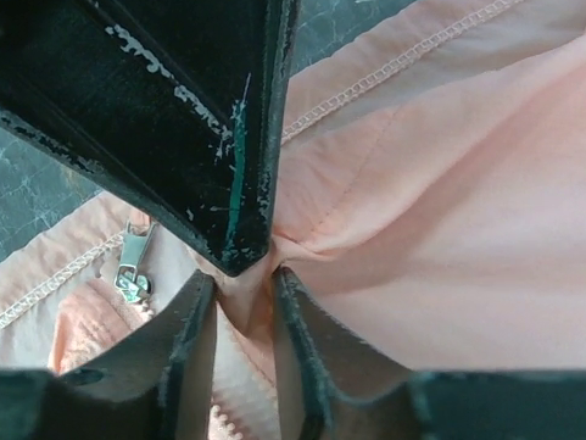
For this image, determine the depth of the spot at pixel (132, 60). Reply in plain English.
Answer:
8.6 centimeters or so.
So how far away from us is the slider seen at (133, 267) in this picture? Reply in plain English.
Answer:
18.2 centimeters, roughly.
how about the spot at pixel (195, 131), is it farther than 6 centimeters from the camera
Reply YES or NO.
Answer:
YES
Please report the distance between the lens and the spot at pixel (217, 106). Reply in plain English.
Answer:
Around 9.7 centimeters.
Tell me the distance from the viewpoint to the spot at pixel (322, 89). Reply in plain English.
Answer:
19.0 centimeters or so.
Looking at this photo, what's the depth of the spot at pixel (262, 92)? Reply in plain English.
Answer:
9.9 centimeters from the camera.
hey which is further back, the spot at pixel (534, 154) or the spot at pixel (271, 210)
Reply in plain English.
Answer:
Probably the spot at pixel (534, 154).
Between the spot at pixel (271, 210) and the slider seen at (133, 267), what's the distance? Reply in plain English.
Answer:
Around 8.4 centimeters.
